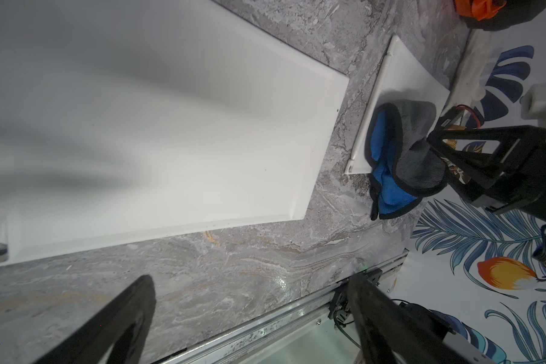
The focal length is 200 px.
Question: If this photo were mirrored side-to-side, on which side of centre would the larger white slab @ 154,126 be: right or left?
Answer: Right.

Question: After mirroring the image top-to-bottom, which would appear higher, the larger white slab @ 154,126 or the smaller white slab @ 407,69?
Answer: The larger white slab.

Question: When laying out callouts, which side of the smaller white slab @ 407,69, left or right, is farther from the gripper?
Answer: Right.

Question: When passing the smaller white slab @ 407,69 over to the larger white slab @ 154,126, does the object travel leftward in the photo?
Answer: Yes.

